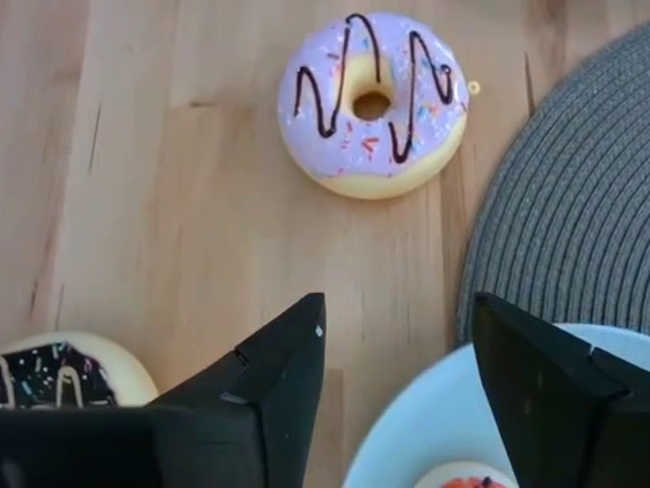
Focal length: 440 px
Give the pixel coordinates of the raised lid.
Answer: This photo doesn't show any raised lid.
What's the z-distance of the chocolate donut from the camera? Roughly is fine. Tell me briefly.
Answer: Close to 0.18 m.
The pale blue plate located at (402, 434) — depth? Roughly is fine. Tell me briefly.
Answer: Close to 0.18 m.
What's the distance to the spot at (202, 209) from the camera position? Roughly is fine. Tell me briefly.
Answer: Somewhere near 0.21 m.
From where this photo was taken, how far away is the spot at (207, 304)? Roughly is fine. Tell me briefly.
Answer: The depth is 0.21 m.
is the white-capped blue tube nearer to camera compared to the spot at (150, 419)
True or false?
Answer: I can't answer that: there isn't a white-capped blue tube in the photo.
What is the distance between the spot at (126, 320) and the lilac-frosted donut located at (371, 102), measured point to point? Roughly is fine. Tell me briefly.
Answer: Close to 0.15 m.
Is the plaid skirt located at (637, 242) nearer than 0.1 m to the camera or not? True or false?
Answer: I can't see the plaid skirt here.
